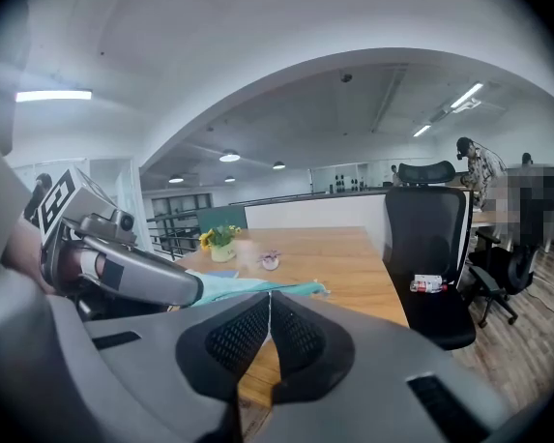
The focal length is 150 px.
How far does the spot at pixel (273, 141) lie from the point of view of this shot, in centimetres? 456.5 centimetres.
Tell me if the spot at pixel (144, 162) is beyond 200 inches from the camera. No.
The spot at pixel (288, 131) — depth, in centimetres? 406.5 centimetres.
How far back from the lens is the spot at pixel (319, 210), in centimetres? 102.5 centimetres.
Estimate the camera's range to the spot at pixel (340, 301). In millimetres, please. 334 millimetres.
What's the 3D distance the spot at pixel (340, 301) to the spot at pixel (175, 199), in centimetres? 601.7 centimetres.
